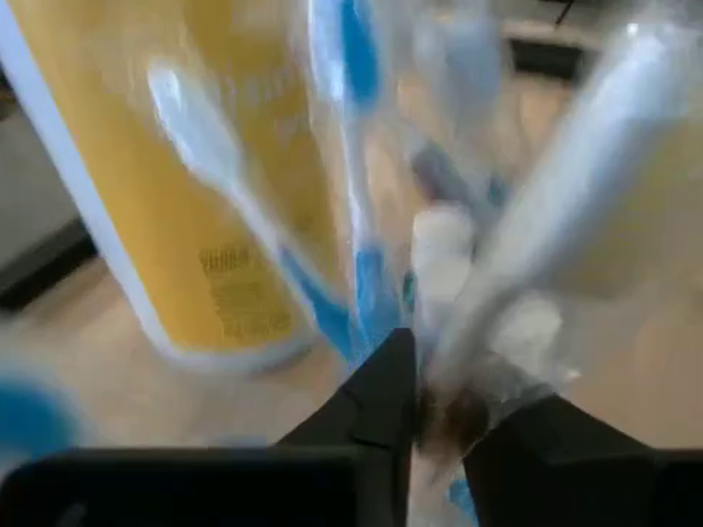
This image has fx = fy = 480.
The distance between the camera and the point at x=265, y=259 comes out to 19.7 cm.
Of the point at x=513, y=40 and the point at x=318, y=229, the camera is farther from the point at x=513, y=40.
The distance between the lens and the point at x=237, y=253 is 19.1 cm.
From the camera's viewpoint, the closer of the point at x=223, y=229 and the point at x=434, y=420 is the point at x=434, y=420.
